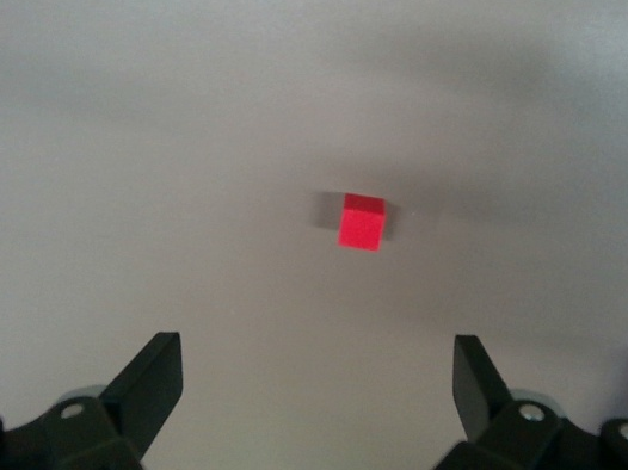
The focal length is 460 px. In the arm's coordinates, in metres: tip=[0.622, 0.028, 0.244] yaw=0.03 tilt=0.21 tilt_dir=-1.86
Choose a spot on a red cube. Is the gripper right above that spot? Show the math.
Red cube: at (363, 218)
Where the gripper would land: (354, 179)
Offset right in the image ≈ 0.008 m
Offset up in the image ≈ -0.024 m
Image right, in the arm's axes = (cos(yaw), sin(yaw)) = (cos(0.03), sin(0.03)) = (1.000, 0.030)
Image up, in the arm's axes = (-sin(yaw), cos(yaw)) = (-0.030, 1.000)
Move = offset right * image right + offset up * image up = 0.008 * (1.000, 0.030) + (-0.024) * (-0.030, 1.000) = (0.009, -0.024) m
Target = tip + move = (0.622, 0.028) + (0.009, -0.024) = (0.631, 0.004) m
Length of the move = sqrt(0.009^2 + (-0.024)^2) = 0.026 m
Lined up (within 0.02 m)? 0.026 >= 0.02, so no
